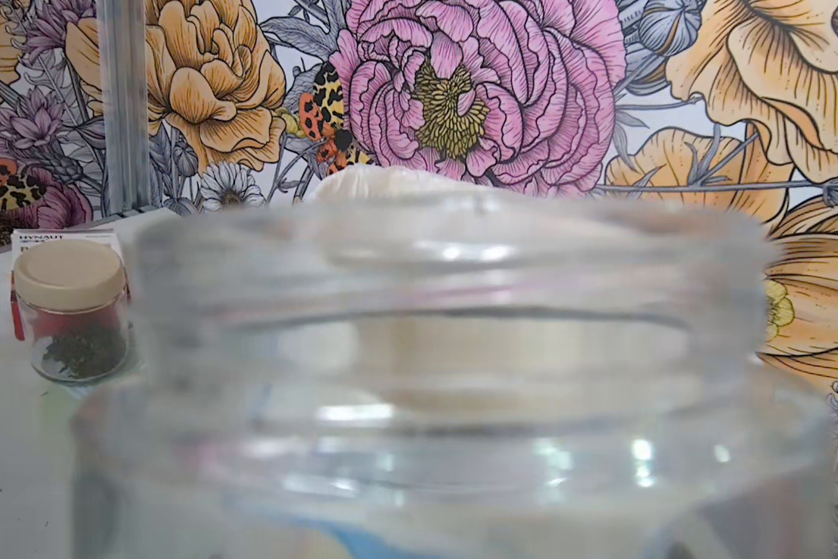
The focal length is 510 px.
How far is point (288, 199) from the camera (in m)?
0.70
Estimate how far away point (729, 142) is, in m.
0.47
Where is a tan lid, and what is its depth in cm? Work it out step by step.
Location: (66, 272)
Endpoints: (69, 240), (69, 312)
Span in pixels = 312 - 240 = 72 px
Real span ~ 6.5 cm
Depth = focal length * real span / span in pixels = 510 * 6.5 / 72 = 46.0 cm
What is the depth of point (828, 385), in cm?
50.7
